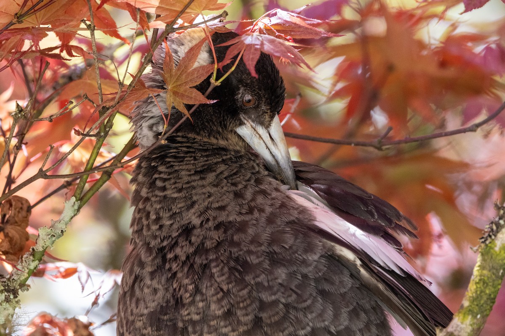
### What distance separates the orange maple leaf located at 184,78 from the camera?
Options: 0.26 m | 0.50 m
0.50 m

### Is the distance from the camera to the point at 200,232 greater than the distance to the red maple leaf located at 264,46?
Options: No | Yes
Yes

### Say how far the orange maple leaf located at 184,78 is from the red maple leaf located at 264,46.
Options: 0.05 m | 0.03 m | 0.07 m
0.07 m

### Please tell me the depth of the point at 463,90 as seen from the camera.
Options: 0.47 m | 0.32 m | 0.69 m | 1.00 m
0.69 m

